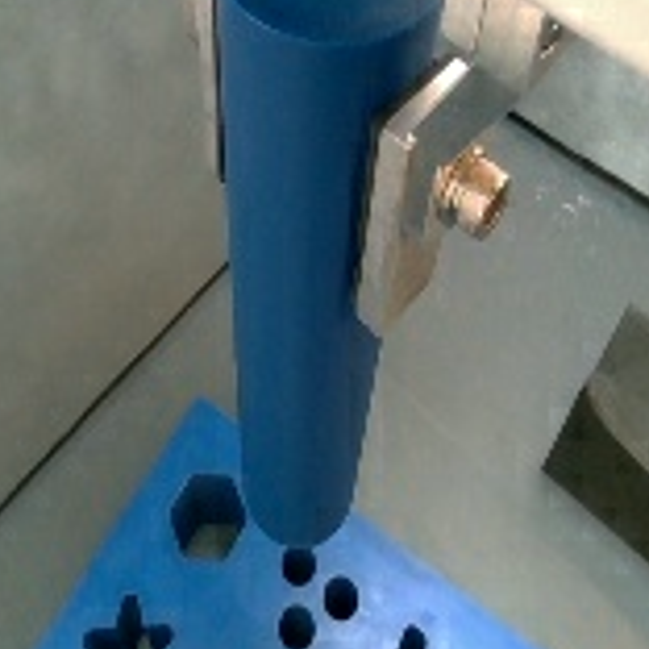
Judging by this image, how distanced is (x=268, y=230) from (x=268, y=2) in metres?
0.042

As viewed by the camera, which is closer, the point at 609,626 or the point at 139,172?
the point at 609,626

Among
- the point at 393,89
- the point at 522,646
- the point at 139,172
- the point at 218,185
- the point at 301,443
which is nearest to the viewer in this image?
the point at 393,89

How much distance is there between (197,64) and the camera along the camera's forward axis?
0.484m

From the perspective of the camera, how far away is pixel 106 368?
44.4 cm

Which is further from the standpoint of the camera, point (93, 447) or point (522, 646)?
point (93, 447)

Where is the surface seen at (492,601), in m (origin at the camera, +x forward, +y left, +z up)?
(0.398, -0.101, -0.125)

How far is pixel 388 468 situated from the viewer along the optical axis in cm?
43.6

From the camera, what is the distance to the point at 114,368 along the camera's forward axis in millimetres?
448

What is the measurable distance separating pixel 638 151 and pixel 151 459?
1.426 ft

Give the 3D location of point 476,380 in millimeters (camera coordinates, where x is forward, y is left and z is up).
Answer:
(473, -107, -30)

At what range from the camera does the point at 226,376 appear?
463mm

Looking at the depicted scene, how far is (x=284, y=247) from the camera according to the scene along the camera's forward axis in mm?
147

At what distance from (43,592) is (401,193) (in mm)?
346

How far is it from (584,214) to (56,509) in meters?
0.445

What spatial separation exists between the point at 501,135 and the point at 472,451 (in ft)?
0.839

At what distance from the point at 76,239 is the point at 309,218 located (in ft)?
1.096

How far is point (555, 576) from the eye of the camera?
1.340 feet

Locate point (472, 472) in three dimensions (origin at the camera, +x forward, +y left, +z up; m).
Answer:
(0.439, -0.097, -0.073)

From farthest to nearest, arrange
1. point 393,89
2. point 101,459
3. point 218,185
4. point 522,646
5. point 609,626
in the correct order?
point 218,185, point 101,459, point 609,626, point 522,646, point 393,89

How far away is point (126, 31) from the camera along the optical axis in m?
0.451

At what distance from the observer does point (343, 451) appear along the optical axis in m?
0.197

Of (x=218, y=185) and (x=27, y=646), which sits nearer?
(x=27, y=646)
